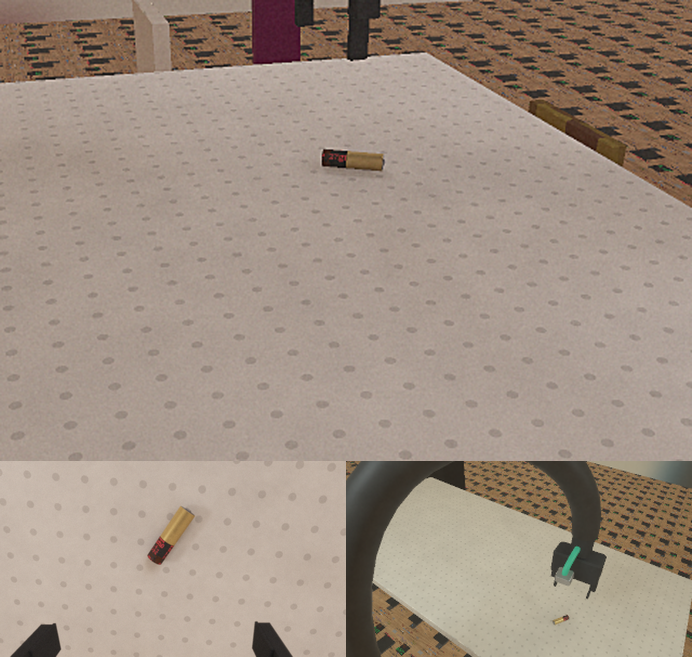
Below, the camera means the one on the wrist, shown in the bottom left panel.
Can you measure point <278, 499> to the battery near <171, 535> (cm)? 9 cm.
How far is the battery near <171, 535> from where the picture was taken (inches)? 7 in.
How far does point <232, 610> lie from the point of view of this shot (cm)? 21 cm.
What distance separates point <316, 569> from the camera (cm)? 20 cm.
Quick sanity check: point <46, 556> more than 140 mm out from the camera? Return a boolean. True
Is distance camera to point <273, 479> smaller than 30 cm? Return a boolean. True
